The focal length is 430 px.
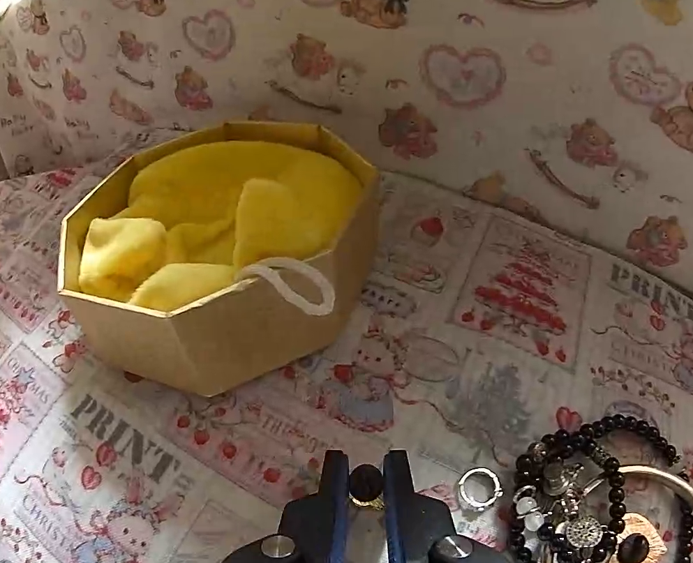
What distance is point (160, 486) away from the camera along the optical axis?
12.0 centimetres

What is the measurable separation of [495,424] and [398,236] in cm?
9.5

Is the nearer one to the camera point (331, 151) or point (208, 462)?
point (208, 462)

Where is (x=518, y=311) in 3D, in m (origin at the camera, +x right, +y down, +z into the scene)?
(0.068, 0.010, 0.161)

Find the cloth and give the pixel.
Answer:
(121, 455)

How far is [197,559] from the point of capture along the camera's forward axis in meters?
0.105

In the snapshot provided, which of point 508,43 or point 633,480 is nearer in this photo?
point 633,480

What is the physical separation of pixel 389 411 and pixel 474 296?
0.203 ft

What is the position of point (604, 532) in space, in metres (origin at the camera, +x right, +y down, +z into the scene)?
(0.083, 0.077, 0.101)

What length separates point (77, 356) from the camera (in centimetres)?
15.7

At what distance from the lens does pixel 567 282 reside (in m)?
0.173

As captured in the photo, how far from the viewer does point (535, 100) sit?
6.08 inches

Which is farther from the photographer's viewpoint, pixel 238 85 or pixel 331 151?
pixel 238 85

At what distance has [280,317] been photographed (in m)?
0.126

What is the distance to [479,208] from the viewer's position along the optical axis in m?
0.204

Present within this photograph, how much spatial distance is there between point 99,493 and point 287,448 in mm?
70

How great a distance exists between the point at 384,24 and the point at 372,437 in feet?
0.535

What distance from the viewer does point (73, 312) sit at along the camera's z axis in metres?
0.125
